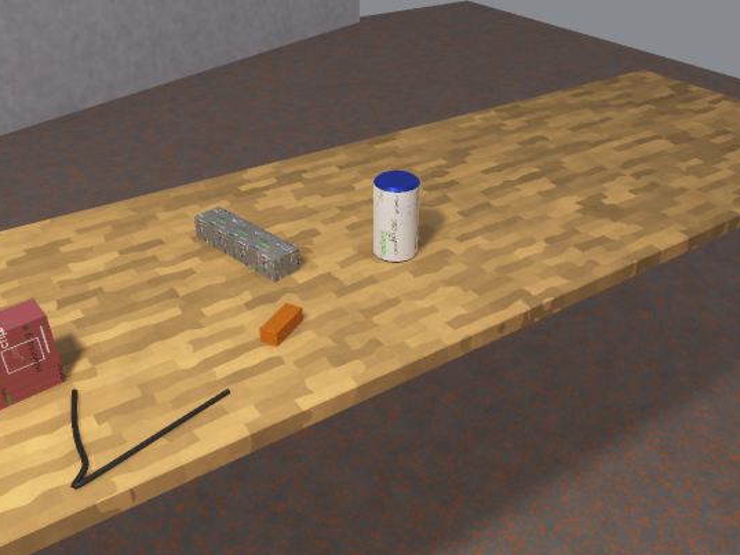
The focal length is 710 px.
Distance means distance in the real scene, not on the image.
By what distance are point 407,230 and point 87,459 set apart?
512 millimetres

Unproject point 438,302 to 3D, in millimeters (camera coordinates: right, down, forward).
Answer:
(93, 33, 960)

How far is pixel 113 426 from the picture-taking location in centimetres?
76.9

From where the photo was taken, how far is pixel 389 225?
1.007m

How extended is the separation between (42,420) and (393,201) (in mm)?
512

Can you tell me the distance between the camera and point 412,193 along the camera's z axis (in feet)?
3.235

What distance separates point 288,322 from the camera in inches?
35.04

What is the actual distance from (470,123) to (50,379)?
3.327 feet

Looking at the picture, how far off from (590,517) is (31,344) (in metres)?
1.407

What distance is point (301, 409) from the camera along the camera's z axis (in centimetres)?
78.9

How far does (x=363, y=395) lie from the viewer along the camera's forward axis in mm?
836

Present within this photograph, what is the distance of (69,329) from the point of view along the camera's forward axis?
2.989 feet

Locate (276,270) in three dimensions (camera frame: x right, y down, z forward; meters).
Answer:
(-0.131, -0.010, 0.992)

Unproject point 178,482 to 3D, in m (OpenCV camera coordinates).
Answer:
(-0.196, 0.210, 0.734)

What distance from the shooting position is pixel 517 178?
1286 millimetres

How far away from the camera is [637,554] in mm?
1640
